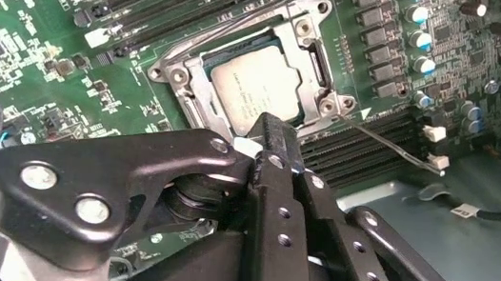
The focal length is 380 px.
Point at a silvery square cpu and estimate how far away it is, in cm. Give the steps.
Location: (252, 91)
Edge pixels: (221, 102), (298, 76)
Apparent size = sqrt((298 - 221)^2 + (102 - 76)^2) = 81 px
True size: about 4.4 cm
Distance = focal length * true size / apparent size = 380 * 4.4 / 81 = 20.6 cm
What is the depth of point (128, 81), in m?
0.210
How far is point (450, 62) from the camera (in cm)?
21.3
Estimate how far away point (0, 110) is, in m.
0.199
